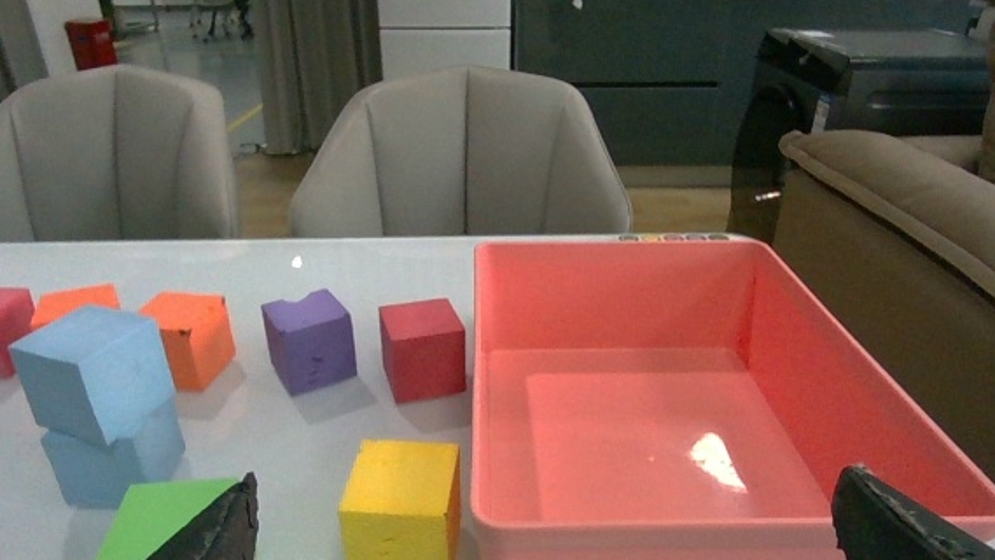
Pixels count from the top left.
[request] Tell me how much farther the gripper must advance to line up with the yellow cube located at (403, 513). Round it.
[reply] 20 centimetres.
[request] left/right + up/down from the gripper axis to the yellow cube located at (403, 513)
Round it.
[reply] Left: 4 centimetres, down: 20 centimetres.
